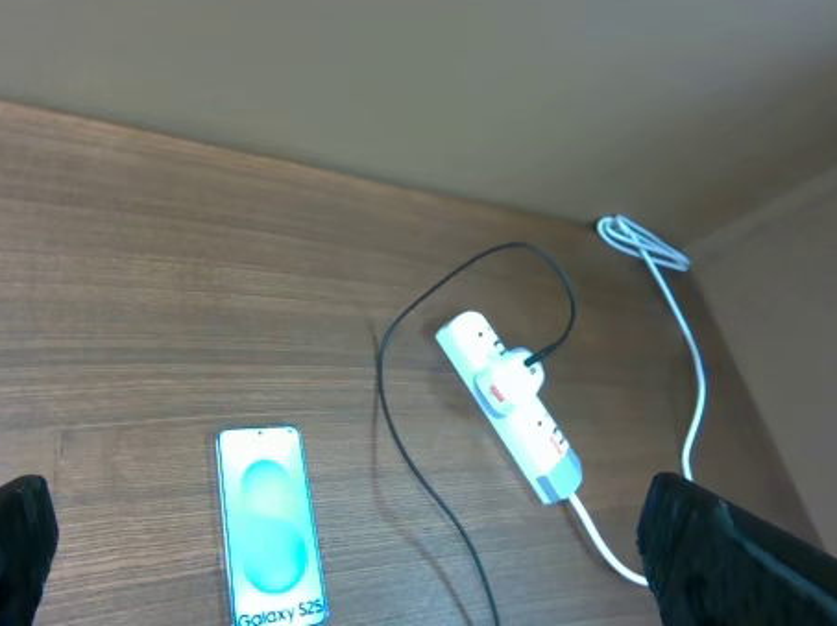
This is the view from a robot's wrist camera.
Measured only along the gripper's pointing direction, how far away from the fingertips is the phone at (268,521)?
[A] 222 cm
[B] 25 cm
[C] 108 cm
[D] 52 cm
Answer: B
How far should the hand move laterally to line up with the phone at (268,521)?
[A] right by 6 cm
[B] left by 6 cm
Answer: B
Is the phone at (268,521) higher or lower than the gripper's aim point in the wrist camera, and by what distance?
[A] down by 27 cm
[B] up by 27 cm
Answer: A
